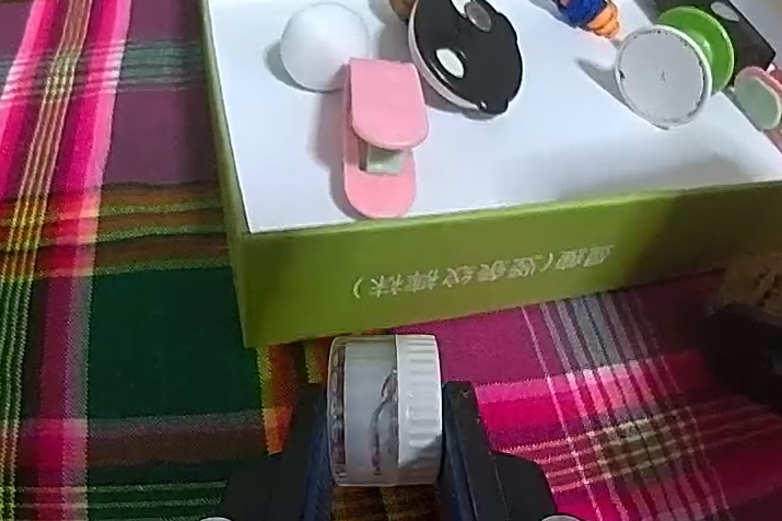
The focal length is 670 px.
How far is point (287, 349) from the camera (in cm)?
14.1
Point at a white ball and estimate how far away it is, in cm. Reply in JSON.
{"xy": [325, 33], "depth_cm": 18.1}
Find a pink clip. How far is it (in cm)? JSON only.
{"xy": [385, 102], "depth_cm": 15.9}
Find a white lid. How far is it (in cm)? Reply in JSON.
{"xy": [658, 68], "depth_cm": 19.7}
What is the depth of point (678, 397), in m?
0.145
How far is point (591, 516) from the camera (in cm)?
12.4
